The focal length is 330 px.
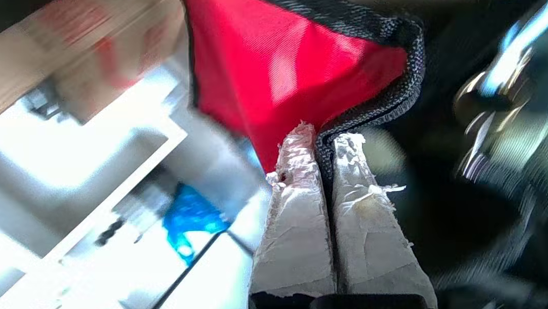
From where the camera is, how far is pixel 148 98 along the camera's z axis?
72.3 cm

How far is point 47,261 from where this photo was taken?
60.8cm

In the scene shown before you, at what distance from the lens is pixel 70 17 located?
0.379m

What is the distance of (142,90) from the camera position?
0.725 m

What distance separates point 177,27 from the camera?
0.579 metres

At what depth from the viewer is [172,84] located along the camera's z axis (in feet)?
2.535

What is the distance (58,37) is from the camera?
14.65 inches

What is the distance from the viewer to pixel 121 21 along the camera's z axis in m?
0.402
